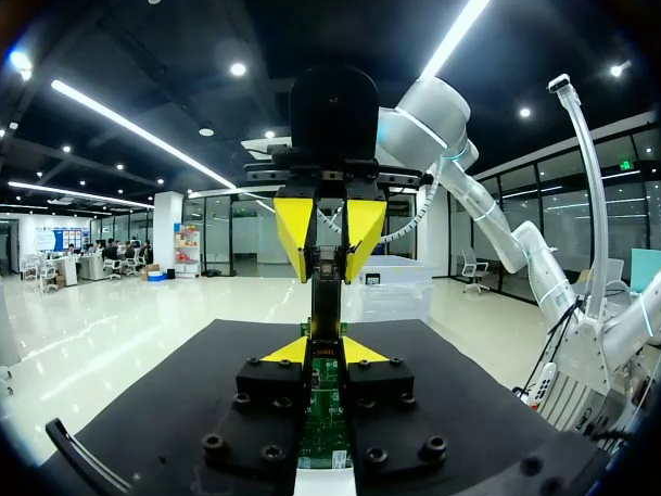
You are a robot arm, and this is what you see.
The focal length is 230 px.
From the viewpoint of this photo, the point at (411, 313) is 2.43 m away.
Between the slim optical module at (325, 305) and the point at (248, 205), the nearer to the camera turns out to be the slim optical module at (325, 305).
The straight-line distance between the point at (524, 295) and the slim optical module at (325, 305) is 5.01 m.
